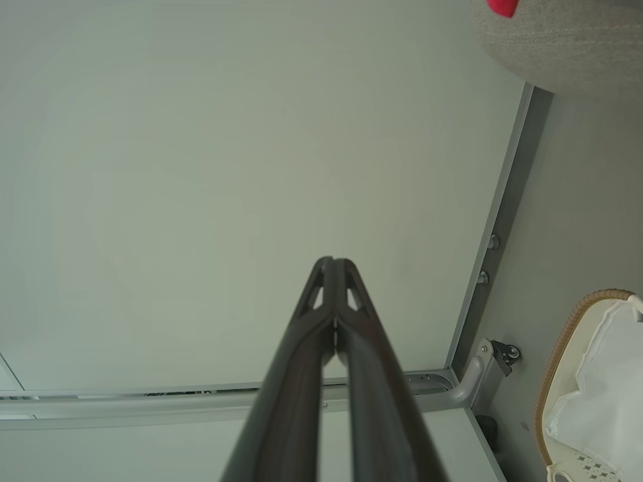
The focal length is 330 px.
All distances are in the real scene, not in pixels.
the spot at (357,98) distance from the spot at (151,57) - 34 cm
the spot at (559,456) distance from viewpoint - 44 cm
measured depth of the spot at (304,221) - 68 cm
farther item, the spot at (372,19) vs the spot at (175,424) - the spot at (175,424)
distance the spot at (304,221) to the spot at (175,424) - 58 cm
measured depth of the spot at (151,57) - 52 cm
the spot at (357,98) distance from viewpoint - 57 cm
